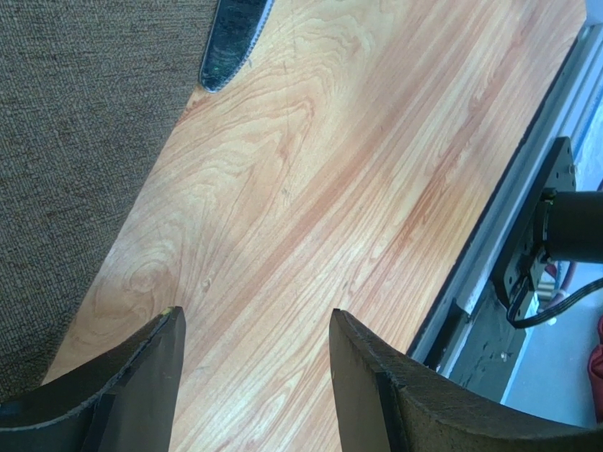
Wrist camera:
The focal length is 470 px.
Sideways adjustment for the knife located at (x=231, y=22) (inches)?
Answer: left by 0.4
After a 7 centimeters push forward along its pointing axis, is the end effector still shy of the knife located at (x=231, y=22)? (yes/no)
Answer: Yes
